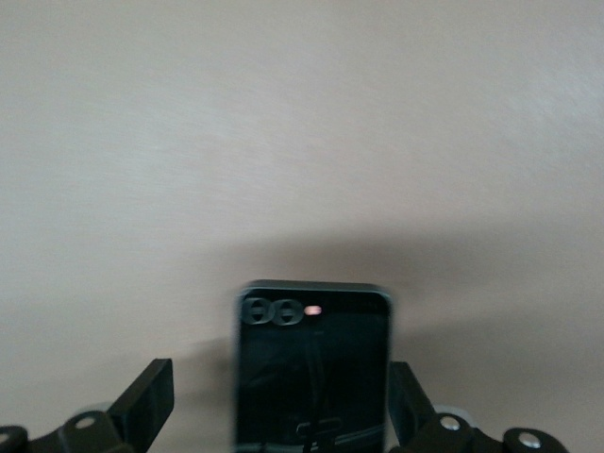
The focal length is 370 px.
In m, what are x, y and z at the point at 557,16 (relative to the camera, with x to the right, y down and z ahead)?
(0.119, -0.101, 0.172)

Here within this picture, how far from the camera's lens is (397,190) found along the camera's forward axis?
0.580 feet

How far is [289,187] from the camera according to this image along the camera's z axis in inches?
6.94

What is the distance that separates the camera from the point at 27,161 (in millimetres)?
174

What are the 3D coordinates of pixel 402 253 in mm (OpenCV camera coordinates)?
(48, 11, 179)

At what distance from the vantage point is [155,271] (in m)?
0.178

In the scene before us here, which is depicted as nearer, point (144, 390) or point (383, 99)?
point (144, 390)

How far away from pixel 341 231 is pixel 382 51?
0.088 m

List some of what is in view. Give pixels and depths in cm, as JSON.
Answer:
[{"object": "small black phone", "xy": [314, 368], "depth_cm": 16.2}]

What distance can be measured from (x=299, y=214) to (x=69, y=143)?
11.5cm

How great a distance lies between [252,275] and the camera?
7.04 inches

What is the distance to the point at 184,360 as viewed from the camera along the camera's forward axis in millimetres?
181

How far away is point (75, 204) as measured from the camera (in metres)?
0.175

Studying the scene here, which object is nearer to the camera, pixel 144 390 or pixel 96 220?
pixel 144 390

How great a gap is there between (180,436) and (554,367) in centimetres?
19.2

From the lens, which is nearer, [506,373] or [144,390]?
[144,390]

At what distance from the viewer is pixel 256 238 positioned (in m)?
0.178

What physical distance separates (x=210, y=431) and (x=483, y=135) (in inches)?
7.85
